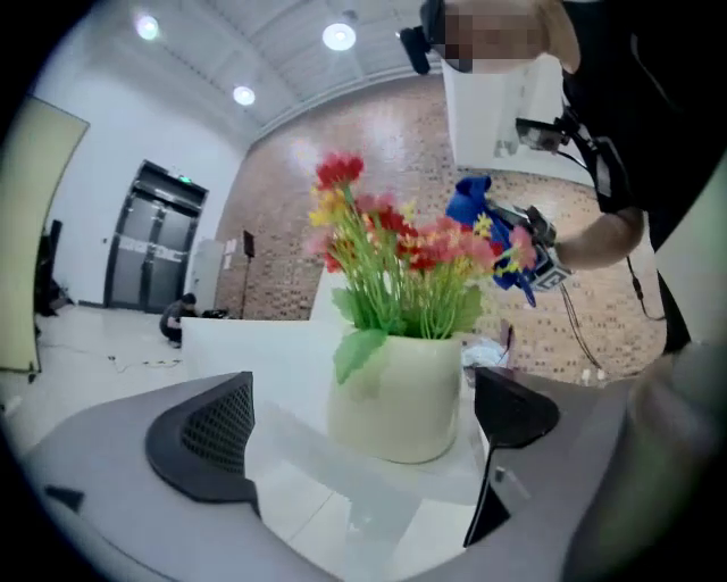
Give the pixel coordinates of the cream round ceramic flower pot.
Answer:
(397, 393)

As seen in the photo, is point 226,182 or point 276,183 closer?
point 276,183

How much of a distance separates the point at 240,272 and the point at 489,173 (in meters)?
3.951

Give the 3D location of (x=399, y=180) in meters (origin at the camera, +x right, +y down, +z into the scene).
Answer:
(0.372, -1.289, 1.801)

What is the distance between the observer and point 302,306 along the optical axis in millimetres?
2029

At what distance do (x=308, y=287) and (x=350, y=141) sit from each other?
234.4 centimetres

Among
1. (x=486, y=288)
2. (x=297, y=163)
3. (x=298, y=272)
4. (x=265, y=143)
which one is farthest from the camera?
(x=265, y=143)

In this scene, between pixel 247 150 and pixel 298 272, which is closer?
pixel 298 272

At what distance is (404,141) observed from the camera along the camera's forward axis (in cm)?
185.1

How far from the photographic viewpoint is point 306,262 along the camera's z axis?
211.1 centimetres

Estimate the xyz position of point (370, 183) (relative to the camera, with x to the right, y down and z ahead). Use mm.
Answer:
(41, -1319, 1932)

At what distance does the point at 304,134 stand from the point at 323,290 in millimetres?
3458

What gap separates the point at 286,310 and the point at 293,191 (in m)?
1.910

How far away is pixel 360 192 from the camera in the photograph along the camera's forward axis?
1.969 m

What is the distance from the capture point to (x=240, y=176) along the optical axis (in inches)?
136.04

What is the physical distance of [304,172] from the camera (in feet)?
7.981

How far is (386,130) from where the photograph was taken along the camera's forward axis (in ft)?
6.532

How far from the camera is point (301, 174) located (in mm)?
2457
